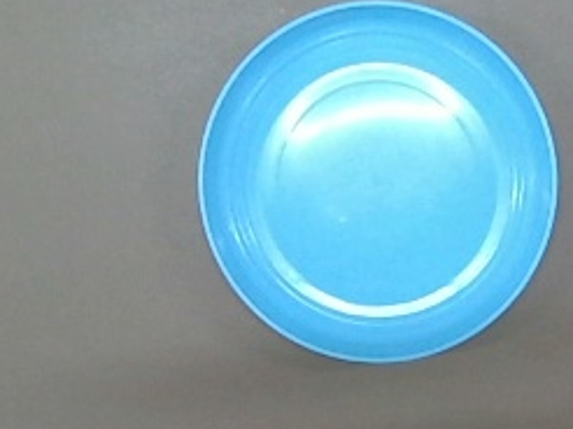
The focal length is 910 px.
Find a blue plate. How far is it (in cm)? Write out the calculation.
Location: (378, 180)
Edges: (378, 1), (378, 362)
Size in the image = 362 − 1 = 361 px
Actual size ≈ 19.8 cm
Distance = focal length × actual size ÷ size in the image = 910 × 19.8 ÷ 361 = 49.9 cm
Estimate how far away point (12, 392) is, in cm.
53.3
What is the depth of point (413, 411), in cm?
54.5
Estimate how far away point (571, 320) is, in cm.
53.9
